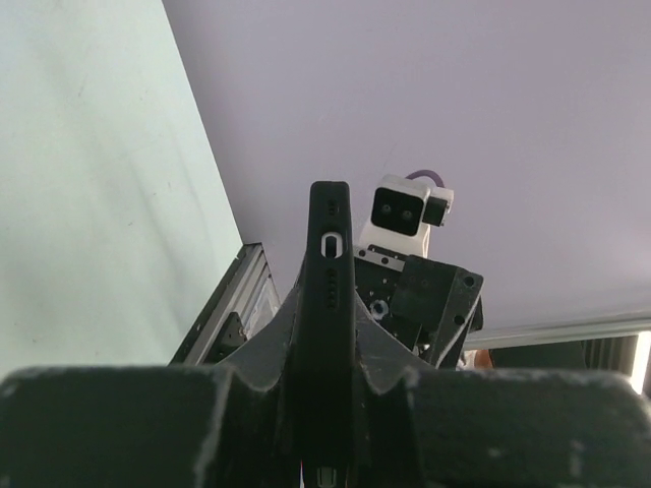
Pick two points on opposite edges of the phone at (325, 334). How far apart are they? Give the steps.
Physical size ~ 1.4 cm
Opposite edges: (293, 334), (354, 334)
Size in the image = 354 - 293 = 61 px
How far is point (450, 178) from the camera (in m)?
0.73
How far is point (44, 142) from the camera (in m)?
0.33
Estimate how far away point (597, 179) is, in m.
0.70
